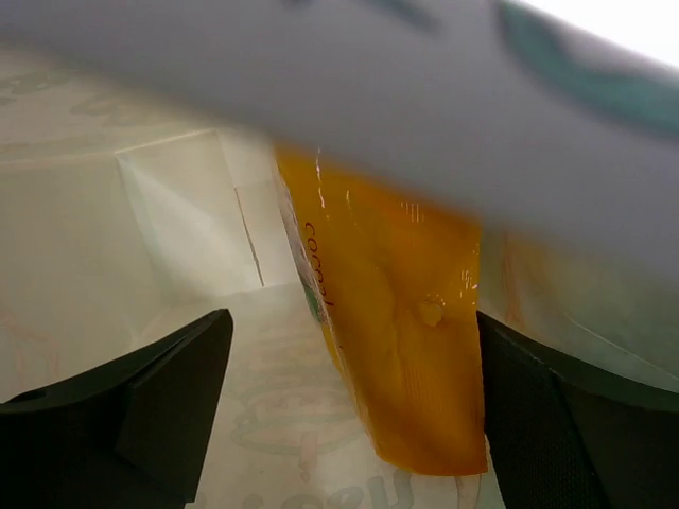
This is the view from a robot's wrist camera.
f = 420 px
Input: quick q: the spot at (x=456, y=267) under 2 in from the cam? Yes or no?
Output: No
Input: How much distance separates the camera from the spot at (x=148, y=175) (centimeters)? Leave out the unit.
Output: 30.0
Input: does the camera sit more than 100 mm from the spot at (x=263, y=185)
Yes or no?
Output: Yes
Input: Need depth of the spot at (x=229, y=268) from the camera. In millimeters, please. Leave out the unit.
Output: 294
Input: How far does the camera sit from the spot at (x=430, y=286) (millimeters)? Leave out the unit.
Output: 122
